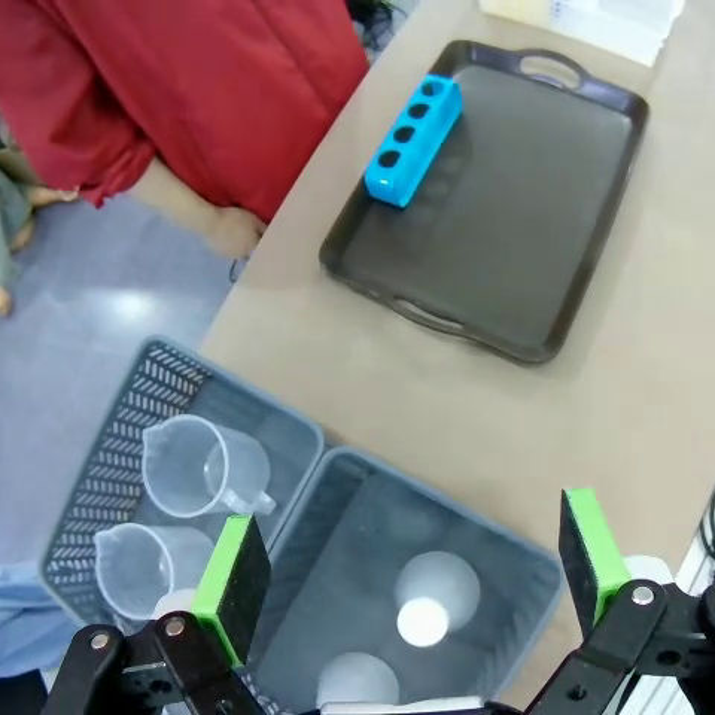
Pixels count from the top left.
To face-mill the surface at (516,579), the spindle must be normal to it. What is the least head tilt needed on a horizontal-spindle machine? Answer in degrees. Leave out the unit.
88

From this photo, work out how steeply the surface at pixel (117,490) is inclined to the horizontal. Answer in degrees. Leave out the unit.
88

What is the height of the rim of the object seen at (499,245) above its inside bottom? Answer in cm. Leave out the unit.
2.5

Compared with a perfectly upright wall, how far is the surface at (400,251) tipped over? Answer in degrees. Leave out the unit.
90

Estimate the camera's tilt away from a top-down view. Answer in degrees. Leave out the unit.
20

